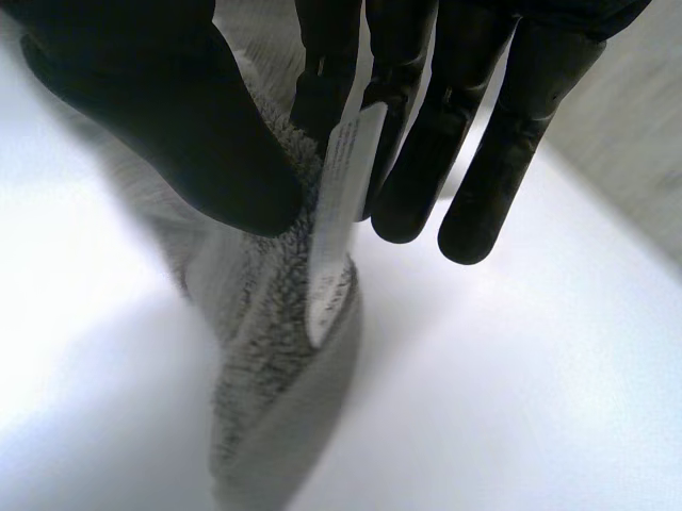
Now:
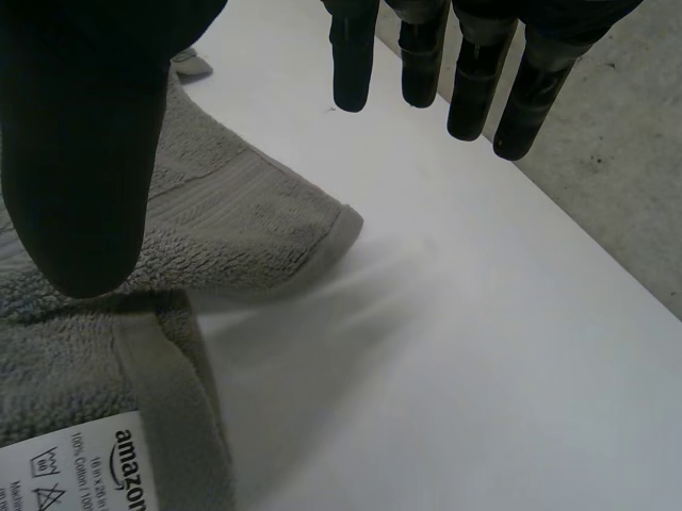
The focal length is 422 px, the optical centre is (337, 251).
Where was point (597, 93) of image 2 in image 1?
[668, 109]
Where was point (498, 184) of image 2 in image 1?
[556, 204]
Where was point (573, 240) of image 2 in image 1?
[638, 267]
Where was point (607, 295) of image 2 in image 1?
[679, 329]
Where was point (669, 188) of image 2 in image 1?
out of view
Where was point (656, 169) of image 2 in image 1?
out of view
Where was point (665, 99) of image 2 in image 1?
out of view
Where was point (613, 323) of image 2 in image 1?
out of view
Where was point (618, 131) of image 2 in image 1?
out of view
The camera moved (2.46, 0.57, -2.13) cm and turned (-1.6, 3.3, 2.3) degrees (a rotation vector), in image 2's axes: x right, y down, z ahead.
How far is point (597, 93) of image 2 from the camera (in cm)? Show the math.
Match in image 1: (668, 109)
Lens distortion: small
With the camera's turn undone = (668, 109) rotated by (1.6, -3.3, -2.3) degrees = (628, 90)
Parallax in x = 628 - 597 = 31 px
Pixels from centre = 628 - 337 = 291 px
Depth = (focal length * move right - pixels from centre * move ahead) / parallax = (422 * 2.46 - 291 * (-2.13)) / 31 = (1038.12 - (-619.83)) / 31 = 1657.95 / 31 = 53.5 cm
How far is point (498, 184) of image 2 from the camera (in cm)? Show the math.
Match in image 1: (556, 204)
Lens distortion: small
With the camera's turn undone = (556, 204) rotated by (1.6, -3.3, -2.3) degrees = (525, 185)
Parallax in x = 525 - 498 = 27 px
Pixels from centre = 525 - 337 = 188 px
Depth = (focal length * move right - pixels from centre * move ahead) / parallax = (422 * 2.46 - 188 * (-2.13)) / 27 = (1038.12 - (-400.44)) / 27 = 1438.56 / 27 = 53.3 cm
